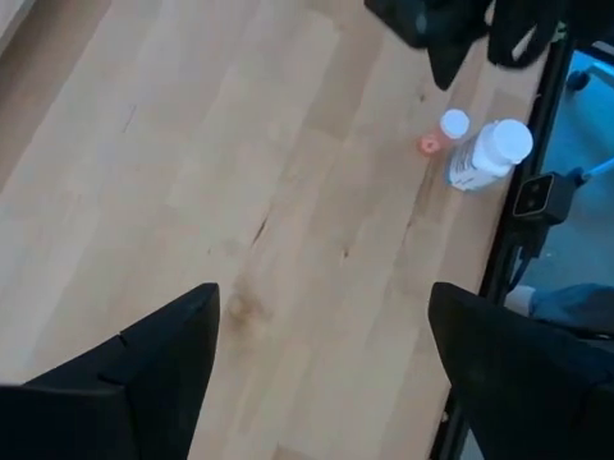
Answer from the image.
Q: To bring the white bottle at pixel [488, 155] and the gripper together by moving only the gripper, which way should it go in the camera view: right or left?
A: right
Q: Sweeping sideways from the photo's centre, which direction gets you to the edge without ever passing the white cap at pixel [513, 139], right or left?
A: left
